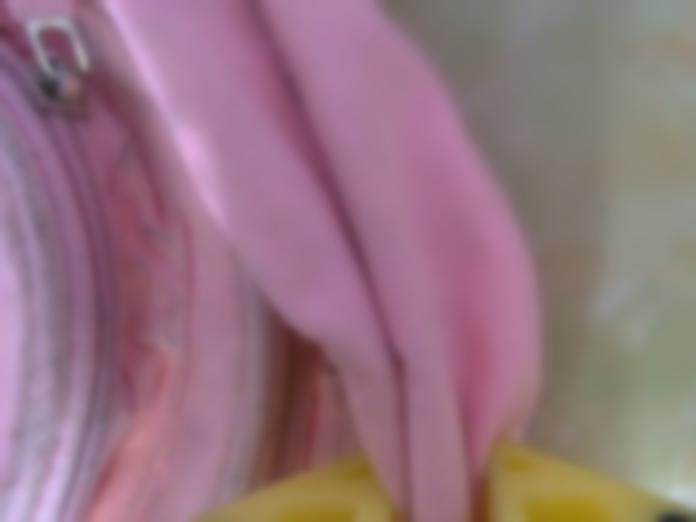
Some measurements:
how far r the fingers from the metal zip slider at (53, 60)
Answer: 0.102 m
